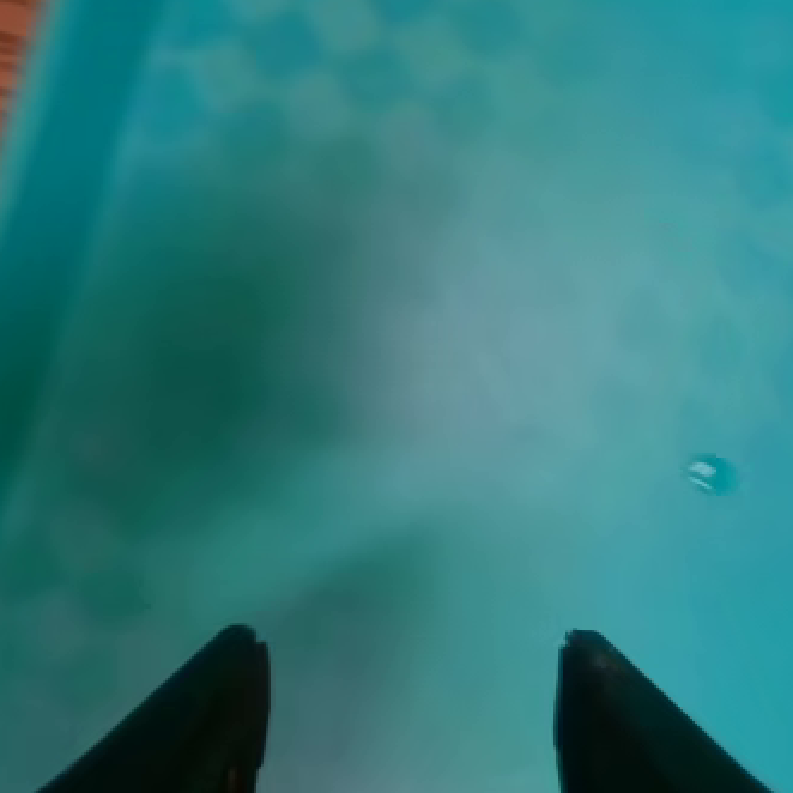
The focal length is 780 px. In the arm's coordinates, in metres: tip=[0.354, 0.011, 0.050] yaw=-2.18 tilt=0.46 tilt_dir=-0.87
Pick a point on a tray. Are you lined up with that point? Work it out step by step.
Tray: pixel (557, 295)
Spot straight below the gripper: (372, 563)
Gap right in the image ≈ 0.037 m
Gap up in the image ≈ 0.052 m
Image right, in the arm's axes = (cos(yaw), sin(yaw)) = (cos(-2.18), sin(-2.18)) = (-0.572, -0.820)
Image up, in the arm's axes = (-sin(yaw), cos(yaw)) = (0.820, -0.572)
Move = gap right × image right + gap up × image up = 0.037 × (-0.572, -0.820) + 0.052 × (0.820, -0.572) = (0.021, -0.060) m
Target = tip + move = (0.354, 0.011) + (0.021, -0.060) = (0.375, -0.049) m
Distance to move = √(0.021² + (-0.060)²) = 0.064 m
Lined up (within 0.02 m)? 0.064 ≥ 0.02, so no
